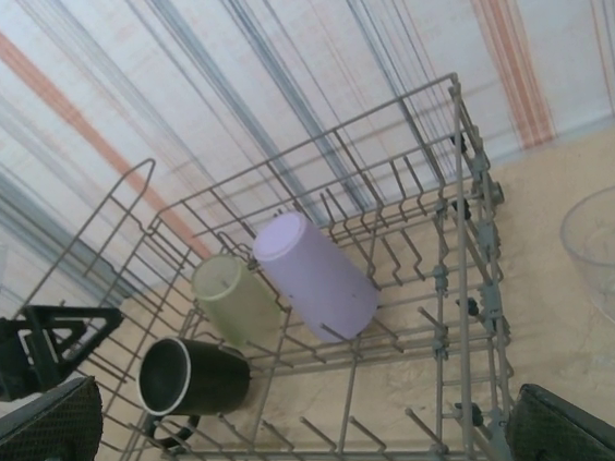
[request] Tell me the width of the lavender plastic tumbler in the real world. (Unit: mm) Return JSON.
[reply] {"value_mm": 70}
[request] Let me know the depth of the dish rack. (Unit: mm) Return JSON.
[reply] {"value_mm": 409}
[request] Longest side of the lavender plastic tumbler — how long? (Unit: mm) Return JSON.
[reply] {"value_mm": 144}
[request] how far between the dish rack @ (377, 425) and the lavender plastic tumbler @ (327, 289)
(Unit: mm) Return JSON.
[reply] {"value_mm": 139}
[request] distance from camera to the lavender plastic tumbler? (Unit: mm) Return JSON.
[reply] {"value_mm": 410}
